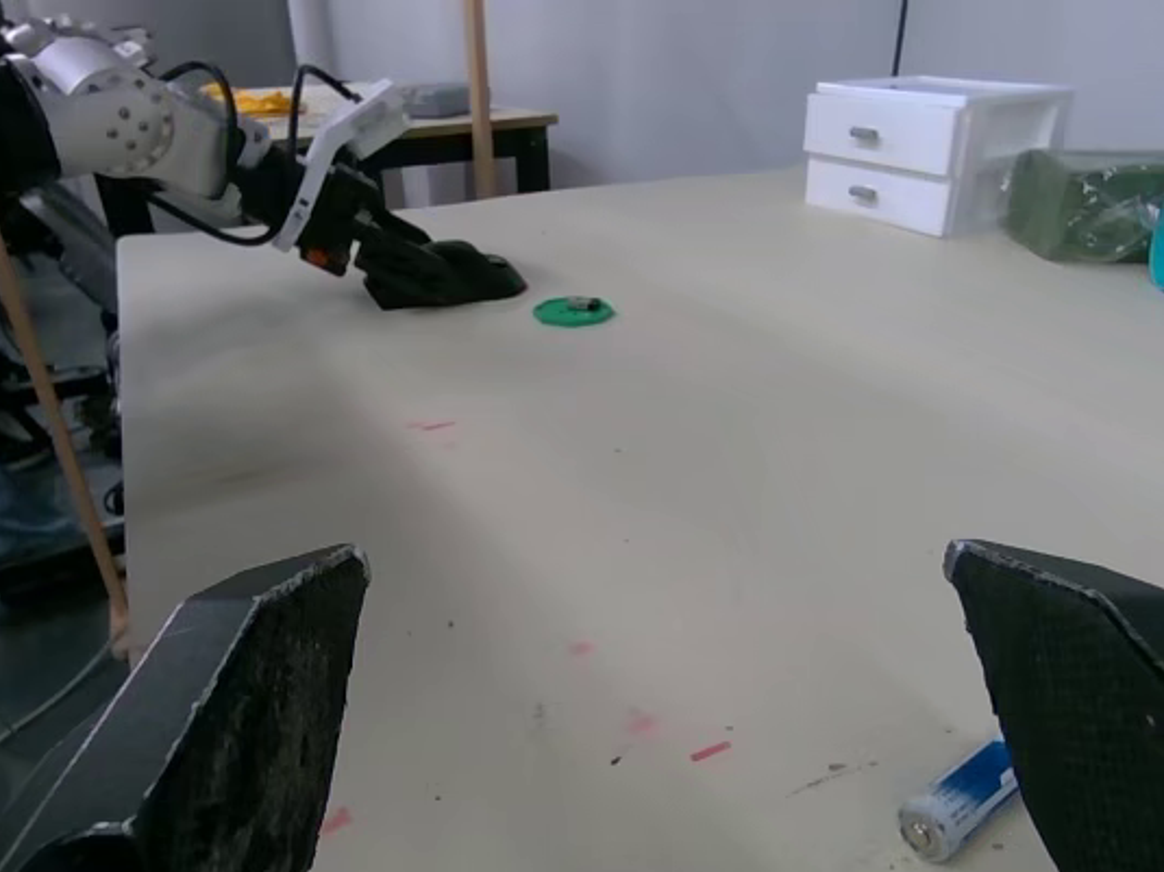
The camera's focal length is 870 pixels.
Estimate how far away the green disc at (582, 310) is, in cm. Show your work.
Real size ≈ 5.0 cm
Edge pixels: (536, 315), (612, 307)
Size in pixels = √((612 - 536)² + (315 - 307)²) = 76 px
Distance = focal length × real size / size in pixels = 870 × 5.0 / 76 = 57.2 cm
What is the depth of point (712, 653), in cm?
25.9
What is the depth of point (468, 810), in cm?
20.9
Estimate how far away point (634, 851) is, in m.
0.20
